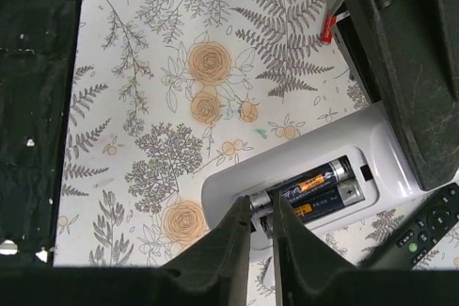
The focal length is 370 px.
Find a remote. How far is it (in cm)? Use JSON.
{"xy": [446, 208], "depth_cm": 37.5}
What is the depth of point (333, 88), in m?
0.362
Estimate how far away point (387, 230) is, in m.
0.377
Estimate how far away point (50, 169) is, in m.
0.315
